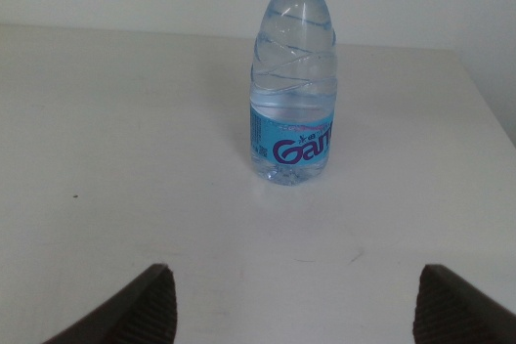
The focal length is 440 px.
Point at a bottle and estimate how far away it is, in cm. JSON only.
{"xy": [293, 66], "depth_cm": 29.7}
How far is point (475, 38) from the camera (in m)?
0.589
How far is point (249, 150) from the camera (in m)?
0.397
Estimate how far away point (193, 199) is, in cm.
34.1
